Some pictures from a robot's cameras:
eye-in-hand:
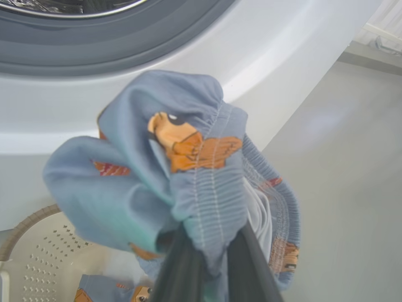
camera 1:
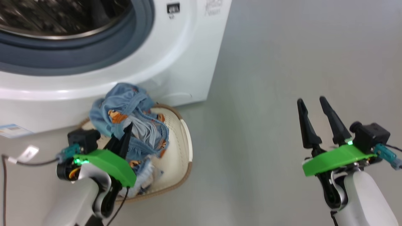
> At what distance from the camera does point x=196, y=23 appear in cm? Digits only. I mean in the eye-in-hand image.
15.7
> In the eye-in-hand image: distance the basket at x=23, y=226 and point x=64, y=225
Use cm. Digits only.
4.6
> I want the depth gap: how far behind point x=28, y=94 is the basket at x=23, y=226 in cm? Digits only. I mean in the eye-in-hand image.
8.4
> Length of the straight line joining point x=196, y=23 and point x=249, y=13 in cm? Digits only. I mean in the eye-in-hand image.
4.6
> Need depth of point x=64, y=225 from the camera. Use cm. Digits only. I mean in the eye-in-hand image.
28.9
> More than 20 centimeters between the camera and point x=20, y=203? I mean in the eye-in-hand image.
yes
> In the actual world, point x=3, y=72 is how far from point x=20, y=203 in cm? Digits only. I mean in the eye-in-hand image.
17.2
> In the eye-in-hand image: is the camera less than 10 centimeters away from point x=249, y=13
no
